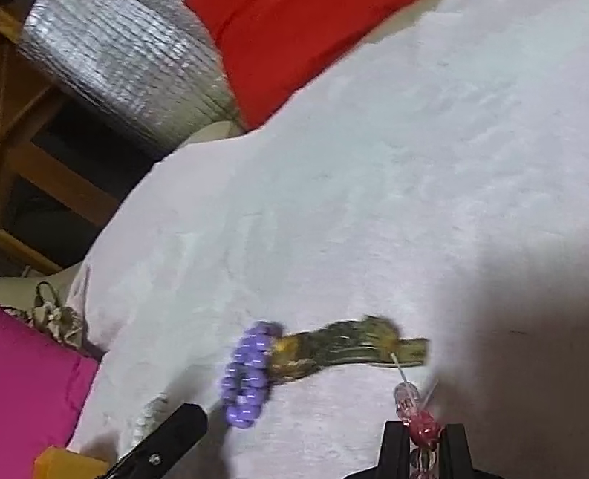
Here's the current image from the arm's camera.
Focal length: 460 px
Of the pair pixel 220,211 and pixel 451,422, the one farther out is pixel 220,211.
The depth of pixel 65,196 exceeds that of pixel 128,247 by 32.3cm.
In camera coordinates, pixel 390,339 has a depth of 18.2cm.
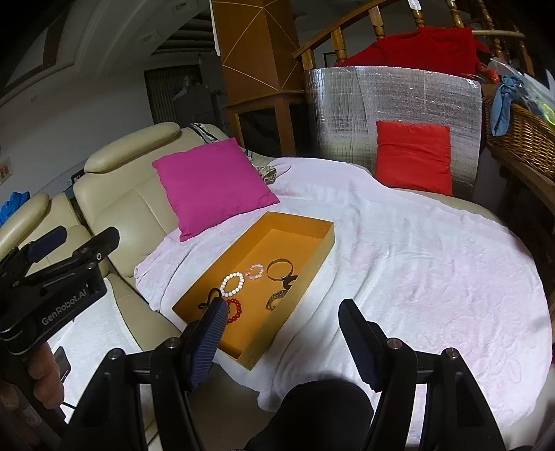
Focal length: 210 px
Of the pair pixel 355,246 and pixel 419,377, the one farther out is pixel 355,246.
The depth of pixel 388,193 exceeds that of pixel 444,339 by 46.8cm.
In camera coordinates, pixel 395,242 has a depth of 49.3cm.
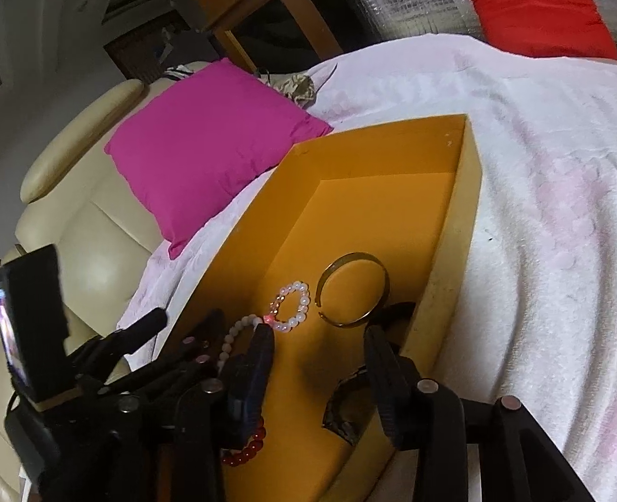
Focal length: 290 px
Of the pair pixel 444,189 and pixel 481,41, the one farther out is pixel 481,41.
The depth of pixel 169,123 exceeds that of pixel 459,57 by 10.8cm.
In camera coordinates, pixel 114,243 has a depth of 52.5cm.
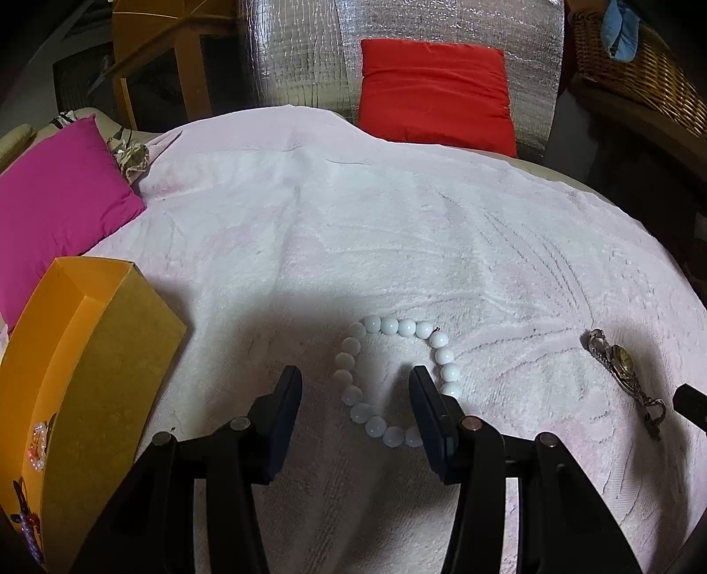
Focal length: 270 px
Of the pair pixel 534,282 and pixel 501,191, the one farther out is pixel 501,191.
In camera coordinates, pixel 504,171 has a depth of 31.6cm.
